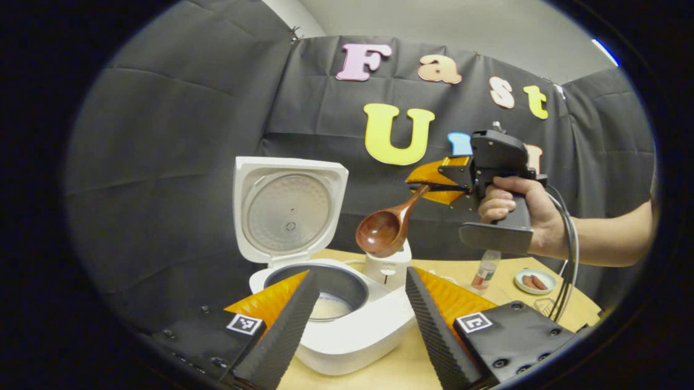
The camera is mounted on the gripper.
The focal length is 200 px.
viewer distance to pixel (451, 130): 892 millimeters.
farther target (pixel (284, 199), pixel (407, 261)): Pixel (407, 261).
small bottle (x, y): (486, 268)
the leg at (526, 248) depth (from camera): Not found.
